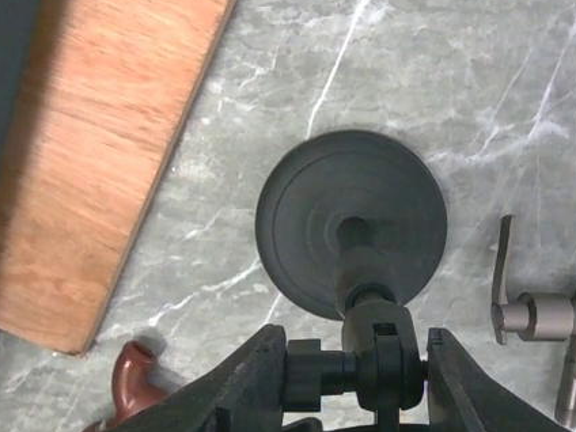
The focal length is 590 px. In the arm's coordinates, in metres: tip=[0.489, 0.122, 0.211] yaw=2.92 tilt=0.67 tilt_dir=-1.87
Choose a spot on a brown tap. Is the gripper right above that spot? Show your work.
Brown tap: at (136, 393)
Spot straight below the gripper: (352, 305)
Offset right in the image ≈ -0.122 m
Offset up in the image ≈ -0.095 m
Image right, in the arm's axes = (cos(yaw), sin(yaw)) = (cos(2.92), sin(2.92)) = (-0.976, 0.220)
Image up, in the arm's axes = (-sin(yaw), cos(yaw)) = (-0.220, -0.976)
Move = offset right * image right + offset up * image up = -0.122 * (-0.976, 0.220) + (-0.095) * (-0.220, -0.976) = (0.140, 0.066) m
Target = tip + move = (0.489, 0.122) + (0.140, 0.066) = (0.629, 0.188) m
Length of the move = sqrt(0.140^2 + 0.066^2) = 0.155 m
Lined up (within 0.02 m)? 0.155 >= 0.02, so no
